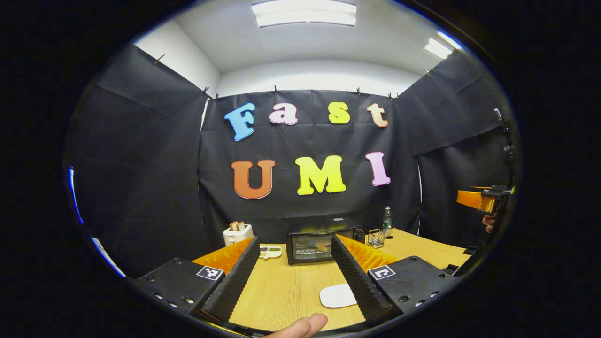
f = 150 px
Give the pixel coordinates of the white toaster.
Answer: column 237, row 233
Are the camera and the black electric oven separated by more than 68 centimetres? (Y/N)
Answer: N
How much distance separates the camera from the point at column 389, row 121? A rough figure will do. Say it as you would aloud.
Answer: one hundred six centimetres
